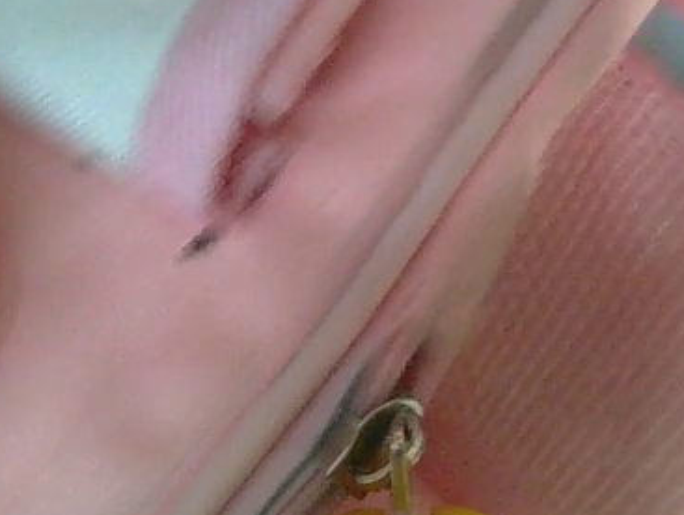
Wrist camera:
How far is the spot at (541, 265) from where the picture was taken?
About 0.099 m.
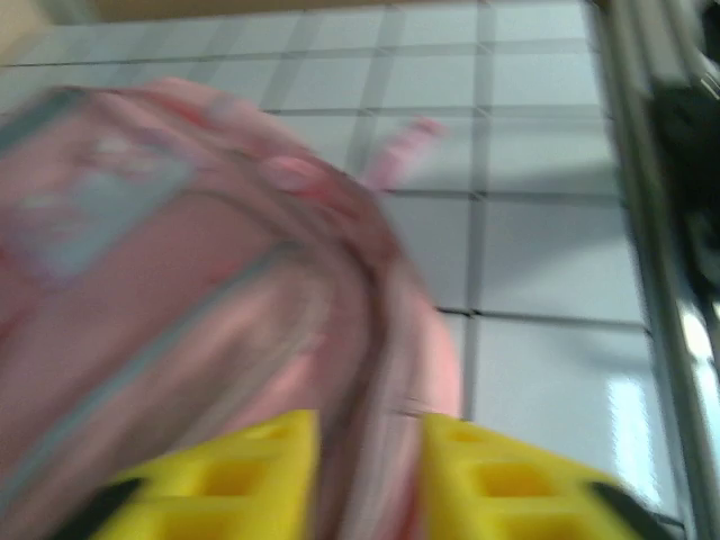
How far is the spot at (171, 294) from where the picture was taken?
About 0.228 m.
